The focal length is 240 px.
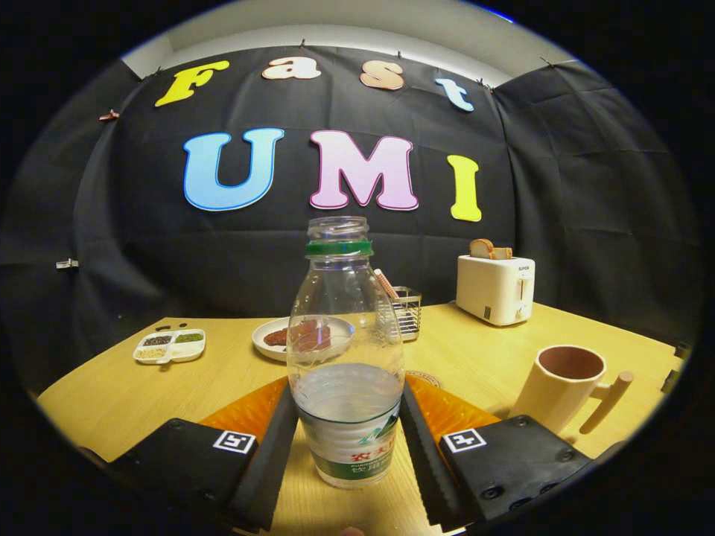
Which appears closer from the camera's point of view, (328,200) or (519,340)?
(519,340)

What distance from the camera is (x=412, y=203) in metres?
0.72

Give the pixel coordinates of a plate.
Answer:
[258, 336]

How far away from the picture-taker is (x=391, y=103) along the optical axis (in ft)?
2.27

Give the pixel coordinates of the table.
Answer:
[115,395]

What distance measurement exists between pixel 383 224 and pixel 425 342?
414 mm

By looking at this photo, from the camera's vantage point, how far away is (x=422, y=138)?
0.73m

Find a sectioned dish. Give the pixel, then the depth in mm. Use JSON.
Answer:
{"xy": [170, 347], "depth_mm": 332}

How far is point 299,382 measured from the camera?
4.01 inches

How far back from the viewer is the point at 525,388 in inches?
5.86

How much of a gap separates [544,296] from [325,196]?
3.291 ft

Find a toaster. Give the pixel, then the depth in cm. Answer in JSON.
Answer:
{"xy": [495, 289], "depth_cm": 46.0}

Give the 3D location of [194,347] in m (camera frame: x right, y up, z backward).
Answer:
(-0.295, -0.162, -0.349)

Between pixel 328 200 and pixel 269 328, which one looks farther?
pixel 328 200

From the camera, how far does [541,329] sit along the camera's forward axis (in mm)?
398

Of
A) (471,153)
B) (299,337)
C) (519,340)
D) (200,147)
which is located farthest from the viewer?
(471,153)

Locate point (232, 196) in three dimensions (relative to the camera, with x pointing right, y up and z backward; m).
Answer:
(-0.328, 0.222, -0.562)

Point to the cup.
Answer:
(562,383)

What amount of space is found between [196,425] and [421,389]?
11.4cm

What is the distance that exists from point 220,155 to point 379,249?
56.0cm

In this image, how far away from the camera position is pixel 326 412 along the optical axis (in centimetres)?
9.6

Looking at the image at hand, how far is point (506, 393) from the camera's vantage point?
21.9cm

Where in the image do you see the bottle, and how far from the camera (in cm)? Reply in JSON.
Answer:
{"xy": [346, 357], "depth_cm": 9.8}
